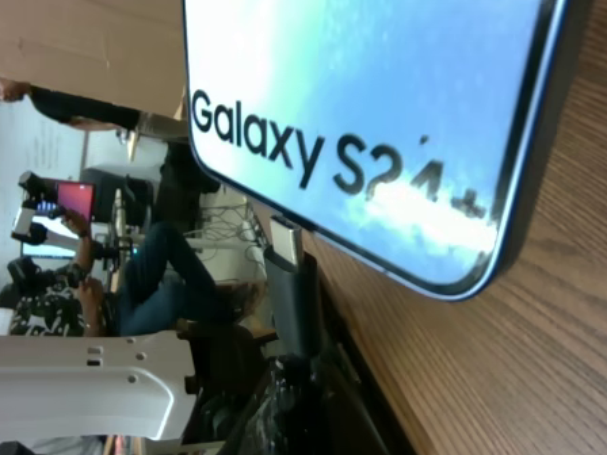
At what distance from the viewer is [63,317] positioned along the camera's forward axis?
5.941 feet

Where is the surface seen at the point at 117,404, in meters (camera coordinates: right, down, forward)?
(-0.122, 0.116, 0.291)

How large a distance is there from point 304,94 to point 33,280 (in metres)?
2.244

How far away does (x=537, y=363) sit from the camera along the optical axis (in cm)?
26.1

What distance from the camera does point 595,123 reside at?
0.809 feet

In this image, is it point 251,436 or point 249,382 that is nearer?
point 251,436

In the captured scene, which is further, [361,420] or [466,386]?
[466,386]

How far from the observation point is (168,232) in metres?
2.232

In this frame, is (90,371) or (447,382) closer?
(90,371)

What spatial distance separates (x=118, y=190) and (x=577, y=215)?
11.748 ft

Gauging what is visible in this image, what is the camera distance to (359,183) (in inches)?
2.40

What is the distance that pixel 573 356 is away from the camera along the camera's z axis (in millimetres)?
242

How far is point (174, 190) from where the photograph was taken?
348.2 cm

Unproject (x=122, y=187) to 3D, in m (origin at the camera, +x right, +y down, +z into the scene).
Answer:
(-1.433, -0.318, 3.516)

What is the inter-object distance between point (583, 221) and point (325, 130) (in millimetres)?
243

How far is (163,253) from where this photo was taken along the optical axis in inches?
87.72

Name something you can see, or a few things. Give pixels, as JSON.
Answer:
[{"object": "charger connector", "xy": [286, 243]}]

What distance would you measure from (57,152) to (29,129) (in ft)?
0.852
